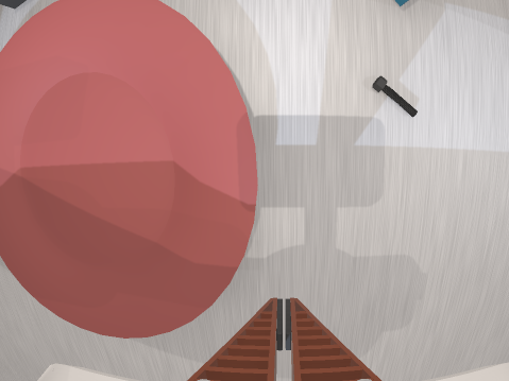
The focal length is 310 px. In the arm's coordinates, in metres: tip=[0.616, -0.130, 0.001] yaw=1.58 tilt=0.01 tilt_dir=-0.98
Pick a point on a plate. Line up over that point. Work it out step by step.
Plate: pixel (116, 166)
Spot straight below the gripper: (284, 265)
Error right in the picture ≈ -0.083 m
Error up in the picture ≈ 0.051 m
Picture right, in the arm's axes = (cos(yaw), sin(yaw)) = (cos(1.58), sin(1.58)) = (-0.009, 1.000)
Picture up, in the arm's axes = (-sin(yaw), cos(yaw)) = (-1.000, -0.009)
Move = error right × picture right + error up × picture up = -0.083 × (-0.009, 1.000) + 0.051 × (-1.000, -0.009) = (-0.050, -0.083) m
Goal = tip + move = (0.616, -0.130) + (-0.050, -0.083) = (0.566, -0.213) m
Length of the move = √((-0.050)² + (-0.083)²) = 0.097 m
Already lined up (within 0.02 m)? 0.097 ≥ 0.02, so no
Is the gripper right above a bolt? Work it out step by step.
Bolt: pixel (393, 96)
Spot straight below the gripper: (284, 265)
Error right in the picture ≈ 0.049 m
Error up in the picture ≈ 0.083 m
Picture right, in the arm's axes = (cos(yaw), sin(yaw)) = (cos(1.58), sin(1.58)) = (-0.009, 1.000)
Picture up, in the arm's axes = (-sin(yaw), cos(yaw)) = (-1.000, -0.009)
Move = error right × picture right + error up × picture up = 0.049 × (-0.009, 1.000) + 0.083 × (-1.000, -0.009) = (-0.083, 0.048) m
Goal = tip + move = (0.616, -0.130) + (-0.083, 0.048) = (0.533, -0.082) m
Length of the move = √((-0.083)² + 0.048²) = 0.096 m
Lined up (within 0.02 m)? 0.096 ≥ 0.02, so no
